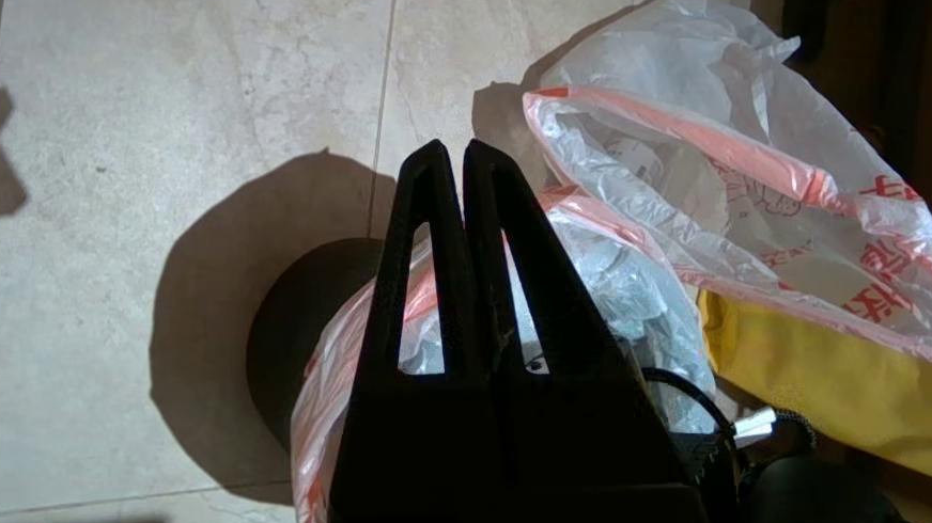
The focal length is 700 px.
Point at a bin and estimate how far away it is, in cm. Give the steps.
Position in the image: (293, 315)
Edges: (257, 411), (342, 238)
Size in pixels = sqrt((342 - 257)^2 + (411 - 238)^2) = 193 px
Physical size ≈ 15.8 cm
Distance = focal length * physical size / size in pixels = 700 * 15.8 / 193 = 57.3 cm
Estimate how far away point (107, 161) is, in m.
0.523
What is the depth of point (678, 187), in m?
0.671
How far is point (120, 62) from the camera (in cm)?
52.3
